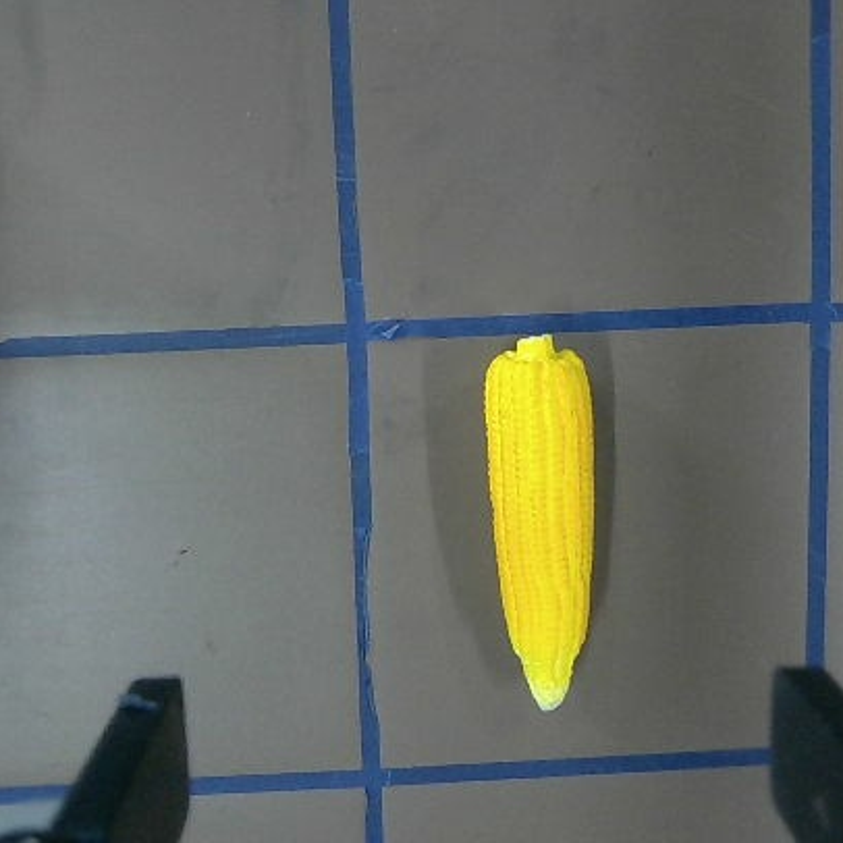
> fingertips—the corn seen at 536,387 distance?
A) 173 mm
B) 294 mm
B) 294 mm
